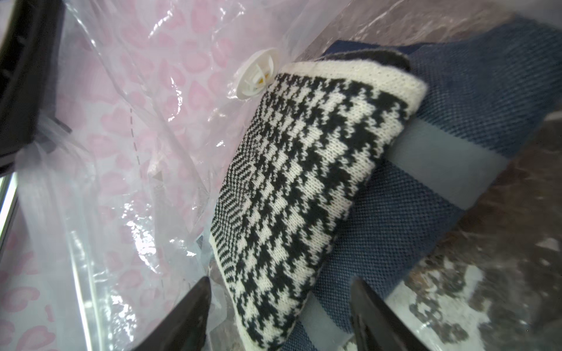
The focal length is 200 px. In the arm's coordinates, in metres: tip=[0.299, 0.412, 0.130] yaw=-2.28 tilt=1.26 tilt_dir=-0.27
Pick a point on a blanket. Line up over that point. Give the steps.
Blanket: pixel (304, 167)
Where the gripper would land: (396, 298)
Error right in the image ~ 0.006 m (as if seen from straight overhead; perspective puts the point's pixel left of the landing spot)
Error up in the image ~ 0.071 m
Image right, in the arm's axes = (cos(yaw), sin(yaw)) = (cos(-2.28), sin(-2.28)) = (-0.651, -0.759)
Image up, in the arm's axes = (-sin(yaw), cos(yaw)) = (0.759, -0.651)
Move = error right * image right + error up * image up = 0.006 * (-0.651, -0.759) + 0.071 * (0.759, -0.651) = (0.050, -0.051) m
New position = tip + move = (0.299, 0.412) + (0.050, -0.051) = (0.349, 0.361) m
Length of the move = sqrt(0.050**2 + (-0.051)**2) = 0.071 m
Already lined up (within 0.02 m)? 0.071 >= 0.02, so no
